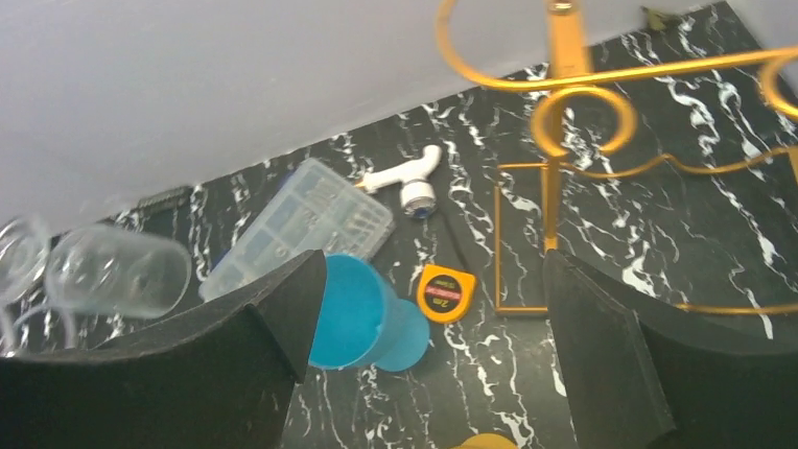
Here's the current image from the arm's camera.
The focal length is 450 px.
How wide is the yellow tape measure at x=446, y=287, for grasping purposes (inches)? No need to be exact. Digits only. 2
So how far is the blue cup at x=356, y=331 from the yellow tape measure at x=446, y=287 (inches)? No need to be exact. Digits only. 5
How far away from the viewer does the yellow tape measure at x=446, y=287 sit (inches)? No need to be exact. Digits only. 19
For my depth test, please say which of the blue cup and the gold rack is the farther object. blue cup
